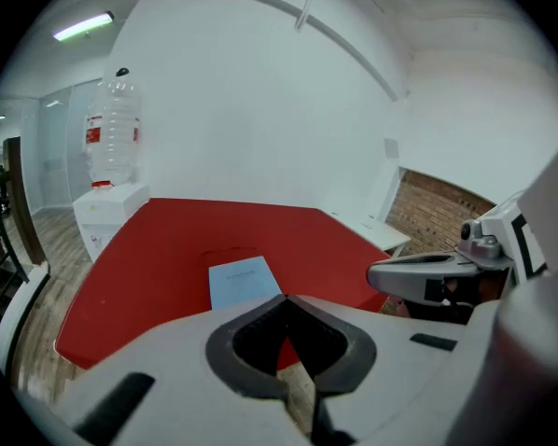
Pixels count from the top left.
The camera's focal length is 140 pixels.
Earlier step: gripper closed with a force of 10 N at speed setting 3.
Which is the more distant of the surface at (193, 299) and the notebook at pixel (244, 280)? the notebook at pixel (244, 280)
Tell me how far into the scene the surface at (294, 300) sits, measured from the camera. 9.6 centimeters
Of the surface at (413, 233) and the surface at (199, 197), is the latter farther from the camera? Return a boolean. false
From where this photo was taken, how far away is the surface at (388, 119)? 102.8 centimeters
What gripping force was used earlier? 10 N
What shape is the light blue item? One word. Rectangular
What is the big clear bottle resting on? The big clear bottle is on a white box-like stand.
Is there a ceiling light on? Yes, a ceiling light is on at the upper left.
